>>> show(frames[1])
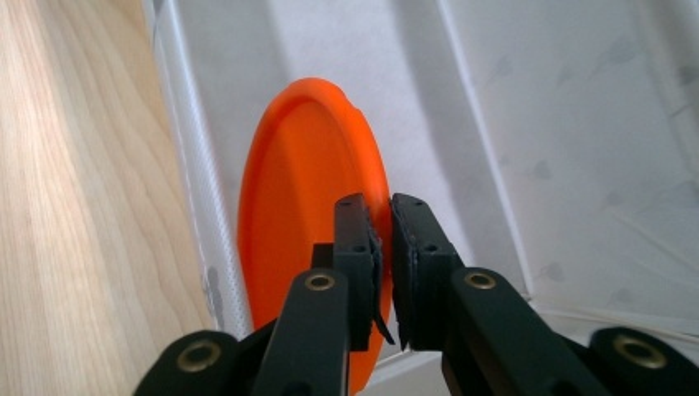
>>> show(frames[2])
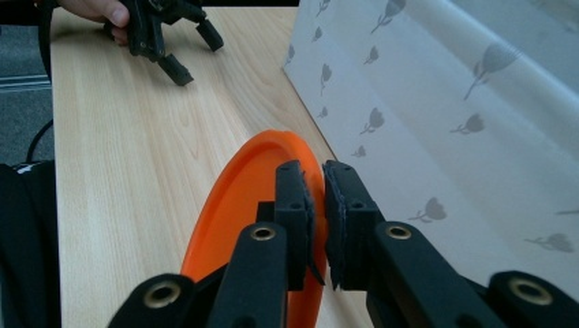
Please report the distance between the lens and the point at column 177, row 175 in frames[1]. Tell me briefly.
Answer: Roughly 275 mm.
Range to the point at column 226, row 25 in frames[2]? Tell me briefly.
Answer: 481 mm.
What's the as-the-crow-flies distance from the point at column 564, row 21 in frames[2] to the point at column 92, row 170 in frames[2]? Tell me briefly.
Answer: About 549 mm, straight-line.
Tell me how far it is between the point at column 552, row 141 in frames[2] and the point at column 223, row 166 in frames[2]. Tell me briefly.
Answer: Best guess: 263 mm.
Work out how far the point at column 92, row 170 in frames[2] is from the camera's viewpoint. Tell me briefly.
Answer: Roughly 281 mm.
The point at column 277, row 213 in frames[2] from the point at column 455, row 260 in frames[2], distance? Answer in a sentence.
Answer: That's roughly 205 mm.
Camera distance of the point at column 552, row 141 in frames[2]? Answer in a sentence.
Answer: It's 157 mm away.
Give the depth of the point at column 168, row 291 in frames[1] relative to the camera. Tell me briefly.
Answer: 259 mm or so.
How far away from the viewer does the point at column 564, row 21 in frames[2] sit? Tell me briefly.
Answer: 351 mm from the camera.
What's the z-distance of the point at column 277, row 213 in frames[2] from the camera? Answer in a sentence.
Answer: Its depth is about 79 mm.
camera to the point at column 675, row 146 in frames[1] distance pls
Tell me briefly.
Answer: Roughly 226 mm.
